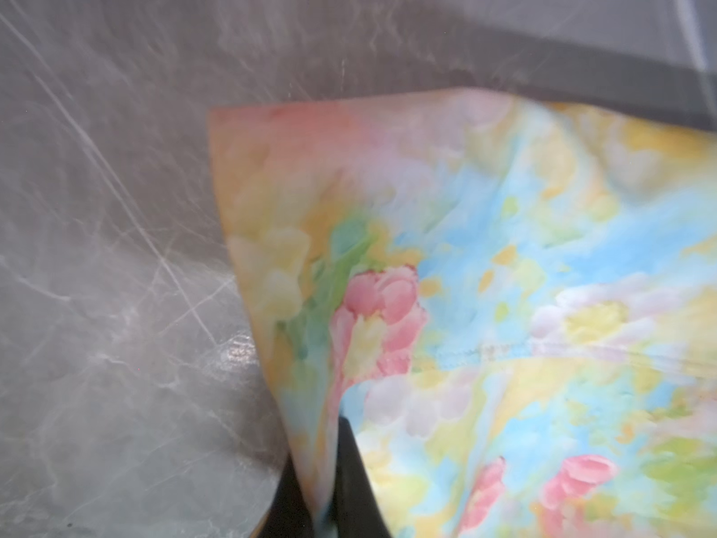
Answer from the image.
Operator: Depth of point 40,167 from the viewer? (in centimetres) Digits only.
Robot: 11
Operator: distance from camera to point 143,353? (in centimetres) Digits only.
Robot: 13
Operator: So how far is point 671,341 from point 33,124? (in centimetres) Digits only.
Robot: 25
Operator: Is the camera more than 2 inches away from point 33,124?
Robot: yes
